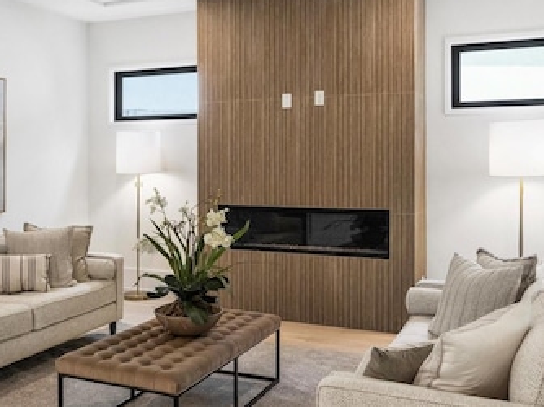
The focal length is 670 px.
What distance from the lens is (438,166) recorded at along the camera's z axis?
567 centimetres

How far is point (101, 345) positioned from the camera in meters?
3.27

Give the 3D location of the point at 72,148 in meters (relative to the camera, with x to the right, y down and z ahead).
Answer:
(-2.04, -0.55, 6.69)

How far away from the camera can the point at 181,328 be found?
3.46 meters

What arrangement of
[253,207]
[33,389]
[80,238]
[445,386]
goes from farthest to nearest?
[253,207] → [80,238] → [33,389] → [445,386]

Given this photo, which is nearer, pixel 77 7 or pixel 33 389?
pixel 33 389

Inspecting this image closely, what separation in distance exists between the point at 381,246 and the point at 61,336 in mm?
2540

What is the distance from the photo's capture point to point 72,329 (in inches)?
173

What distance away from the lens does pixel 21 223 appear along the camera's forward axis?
5998 mm

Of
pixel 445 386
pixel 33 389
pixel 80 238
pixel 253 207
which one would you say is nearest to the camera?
pixel 445 386

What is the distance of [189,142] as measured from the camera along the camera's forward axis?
6573 mm

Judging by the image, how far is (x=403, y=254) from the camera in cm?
531

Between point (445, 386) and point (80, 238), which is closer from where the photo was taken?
point (445, 386)

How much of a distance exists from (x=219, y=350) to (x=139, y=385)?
0.50m

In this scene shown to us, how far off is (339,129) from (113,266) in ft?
6.82

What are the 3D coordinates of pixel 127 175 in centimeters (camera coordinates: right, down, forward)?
(-149, -29, 683)

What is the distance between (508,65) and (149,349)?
3.73 m

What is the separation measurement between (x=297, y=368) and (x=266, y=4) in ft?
9.82

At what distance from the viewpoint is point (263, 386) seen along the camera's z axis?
4.00 m

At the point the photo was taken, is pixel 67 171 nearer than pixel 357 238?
No

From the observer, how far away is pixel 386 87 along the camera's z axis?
5.30 metres

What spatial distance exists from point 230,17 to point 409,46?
1548mm

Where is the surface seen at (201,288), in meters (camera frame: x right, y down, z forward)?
(-0.37, 0.44, 3.53)
